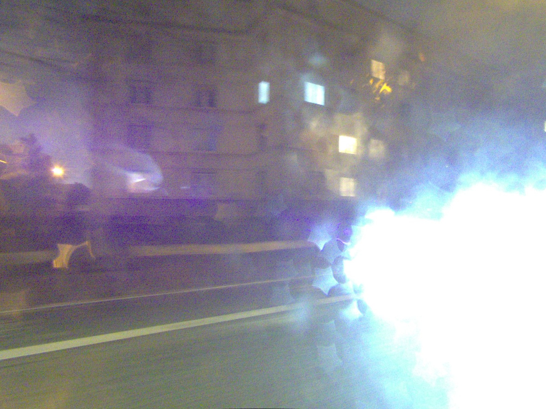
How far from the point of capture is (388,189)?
88.2ft

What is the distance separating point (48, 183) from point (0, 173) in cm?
153

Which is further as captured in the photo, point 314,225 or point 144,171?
point 144,171

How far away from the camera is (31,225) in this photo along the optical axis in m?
8.41

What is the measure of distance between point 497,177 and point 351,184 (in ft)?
70.9

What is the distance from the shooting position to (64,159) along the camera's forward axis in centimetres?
1305

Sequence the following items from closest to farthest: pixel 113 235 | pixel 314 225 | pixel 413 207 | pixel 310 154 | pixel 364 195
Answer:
pixel 113 235, pixel 314 225, pixel 310 154, pixel 364 195, pixel 413 207

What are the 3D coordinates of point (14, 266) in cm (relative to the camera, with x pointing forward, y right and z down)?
(792, -626, 144)

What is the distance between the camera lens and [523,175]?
132ft

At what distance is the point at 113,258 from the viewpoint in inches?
334

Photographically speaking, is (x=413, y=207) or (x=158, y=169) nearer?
(x=158, y=169)

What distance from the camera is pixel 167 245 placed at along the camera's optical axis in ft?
33.3

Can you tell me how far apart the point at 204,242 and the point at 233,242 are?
3.44 feet

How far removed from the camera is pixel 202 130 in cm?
2384

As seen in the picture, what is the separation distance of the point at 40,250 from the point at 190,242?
3970mm

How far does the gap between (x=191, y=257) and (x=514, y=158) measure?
43730 mm

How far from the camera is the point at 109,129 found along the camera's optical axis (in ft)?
30.6

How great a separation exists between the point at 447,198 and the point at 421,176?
427 cm

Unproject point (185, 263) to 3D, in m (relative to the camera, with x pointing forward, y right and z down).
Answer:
(8.91, -2.35, 1.52)

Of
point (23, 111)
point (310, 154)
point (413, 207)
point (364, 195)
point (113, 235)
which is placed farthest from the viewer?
point (413, 207)

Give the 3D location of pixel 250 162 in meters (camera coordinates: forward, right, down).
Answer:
(23.64, -1.56, -2.83)

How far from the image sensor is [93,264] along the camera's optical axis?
7.97 m

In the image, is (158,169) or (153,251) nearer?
(153,251)
